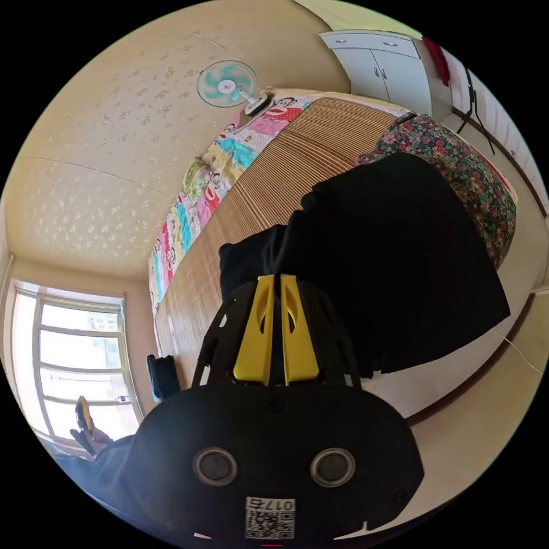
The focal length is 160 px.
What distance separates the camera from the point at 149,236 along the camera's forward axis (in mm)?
1622

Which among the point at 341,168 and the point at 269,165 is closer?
the point at 341,168

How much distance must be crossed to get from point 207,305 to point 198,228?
1.847 feet

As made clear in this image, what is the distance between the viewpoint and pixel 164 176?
1182 mm

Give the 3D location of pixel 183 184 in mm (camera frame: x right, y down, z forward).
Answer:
(-908, -942, 1260)

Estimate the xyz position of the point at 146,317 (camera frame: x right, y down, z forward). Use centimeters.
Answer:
(-188.7, 54.4, 186.7)

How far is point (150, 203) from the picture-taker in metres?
1.32

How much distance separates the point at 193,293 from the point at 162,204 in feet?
4.12

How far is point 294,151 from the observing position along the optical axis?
0.57 meters

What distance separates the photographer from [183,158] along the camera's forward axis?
112.5 cm

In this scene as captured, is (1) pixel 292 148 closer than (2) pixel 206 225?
Yes

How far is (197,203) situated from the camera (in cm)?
111.9

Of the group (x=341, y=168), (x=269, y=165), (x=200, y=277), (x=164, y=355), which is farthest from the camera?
(x=164, y=355)

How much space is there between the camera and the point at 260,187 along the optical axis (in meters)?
0.67

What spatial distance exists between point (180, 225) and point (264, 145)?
989mm

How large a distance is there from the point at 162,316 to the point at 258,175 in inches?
59.82

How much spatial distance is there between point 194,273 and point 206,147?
124.8 cm

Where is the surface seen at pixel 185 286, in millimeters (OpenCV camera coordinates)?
(-638, 45, 1034)

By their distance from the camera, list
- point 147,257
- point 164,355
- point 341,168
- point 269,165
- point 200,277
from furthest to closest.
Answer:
1. point 147,257
2. point 164,355
3. point 200,277
4. point 269,165
5. point 341,168

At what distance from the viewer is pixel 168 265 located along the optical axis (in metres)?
1.32

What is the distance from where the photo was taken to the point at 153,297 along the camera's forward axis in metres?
1.60

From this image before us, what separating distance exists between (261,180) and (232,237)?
31.0 centimetres

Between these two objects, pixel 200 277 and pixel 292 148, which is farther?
pixel 200 277
